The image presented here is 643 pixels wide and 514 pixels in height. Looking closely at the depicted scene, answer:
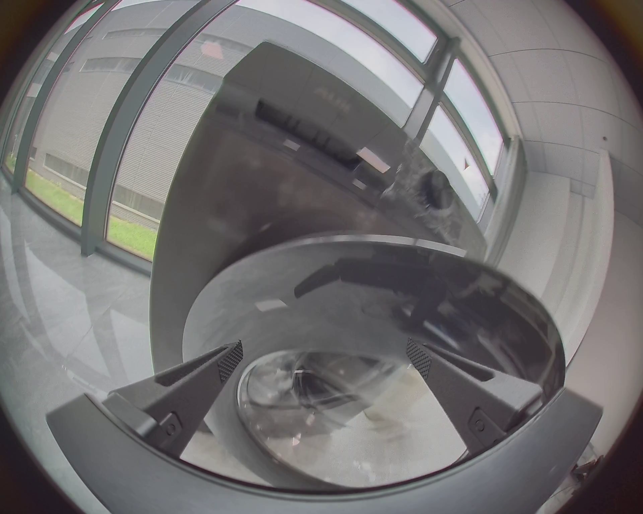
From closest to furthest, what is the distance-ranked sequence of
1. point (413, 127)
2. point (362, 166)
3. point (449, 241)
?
point (362, 166), point (449, 241), point (413, 127)

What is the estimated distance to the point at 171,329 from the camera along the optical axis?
0.18 meters

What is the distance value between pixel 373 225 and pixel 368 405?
0.55m

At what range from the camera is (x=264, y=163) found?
0.503 ft

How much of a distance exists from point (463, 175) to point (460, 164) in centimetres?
12.0

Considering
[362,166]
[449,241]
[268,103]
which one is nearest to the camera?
[268,103]

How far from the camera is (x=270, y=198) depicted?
0.17 metres

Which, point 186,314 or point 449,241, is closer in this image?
point 186,314

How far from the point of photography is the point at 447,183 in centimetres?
21.2

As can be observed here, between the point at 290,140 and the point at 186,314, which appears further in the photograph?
the point at 186,314

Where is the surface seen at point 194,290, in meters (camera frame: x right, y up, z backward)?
(-0.150, -0.041, -0.177)

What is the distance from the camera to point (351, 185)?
0.18 metres

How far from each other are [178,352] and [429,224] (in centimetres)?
42.3

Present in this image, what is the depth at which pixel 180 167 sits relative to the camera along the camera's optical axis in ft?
0.43

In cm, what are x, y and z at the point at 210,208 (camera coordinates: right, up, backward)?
(-11.2, 4.8, -15.5)

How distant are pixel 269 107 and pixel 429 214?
0.788 feet

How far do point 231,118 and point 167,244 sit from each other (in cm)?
14.7

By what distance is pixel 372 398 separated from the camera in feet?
1.32

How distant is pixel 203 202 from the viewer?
0.494 feet

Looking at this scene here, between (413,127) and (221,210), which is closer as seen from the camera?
(221,210)

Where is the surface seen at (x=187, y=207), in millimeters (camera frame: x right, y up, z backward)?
(-136, 50, -147)

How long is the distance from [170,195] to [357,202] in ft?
0.66

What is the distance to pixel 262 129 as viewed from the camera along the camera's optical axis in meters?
0.14
